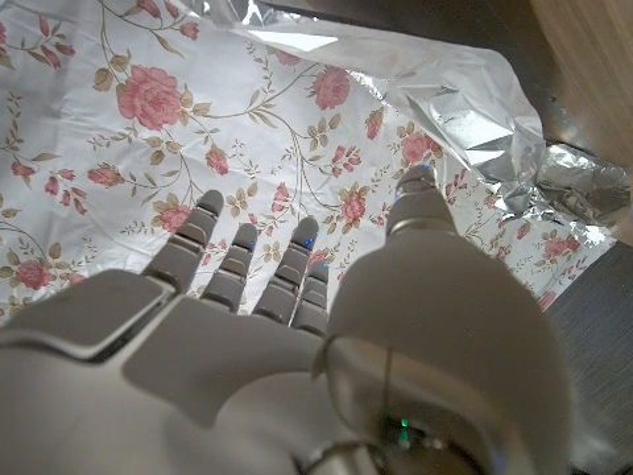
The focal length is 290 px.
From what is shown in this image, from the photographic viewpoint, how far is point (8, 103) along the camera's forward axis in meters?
0.354

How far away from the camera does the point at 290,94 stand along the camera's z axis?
1.534ft

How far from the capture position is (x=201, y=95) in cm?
42.6

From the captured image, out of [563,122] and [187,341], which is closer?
[187,341]

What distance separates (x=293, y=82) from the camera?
460 millimetres

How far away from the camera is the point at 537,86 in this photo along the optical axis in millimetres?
285

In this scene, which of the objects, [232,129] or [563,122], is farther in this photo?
[232,129]

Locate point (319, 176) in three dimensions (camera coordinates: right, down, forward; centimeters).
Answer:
(0.4, -10.5, 55.2)

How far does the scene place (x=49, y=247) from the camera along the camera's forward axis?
43.2cm

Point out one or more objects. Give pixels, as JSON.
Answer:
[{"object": "foil", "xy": [483, 107]}]

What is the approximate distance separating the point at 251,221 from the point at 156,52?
280mm

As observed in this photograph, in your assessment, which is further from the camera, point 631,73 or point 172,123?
point 172,123

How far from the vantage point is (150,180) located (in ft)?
1.480

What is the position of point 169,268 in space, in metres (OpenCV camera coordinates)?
(-0.055, 0.011, 0.105)

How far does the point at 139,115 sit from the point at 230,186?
166 mm

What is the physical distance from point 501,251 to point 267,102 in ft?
2.438

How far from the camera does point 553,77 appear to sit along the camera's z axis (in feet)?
0.854

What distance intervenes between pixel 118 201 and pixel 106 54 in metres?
0.189
